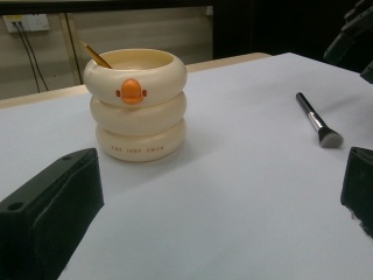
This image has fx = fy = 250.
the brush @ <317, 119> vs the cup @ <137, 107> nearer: the cup
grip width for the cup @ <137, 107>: 10 cm
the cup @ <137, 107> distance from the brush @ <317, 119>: 25 cm
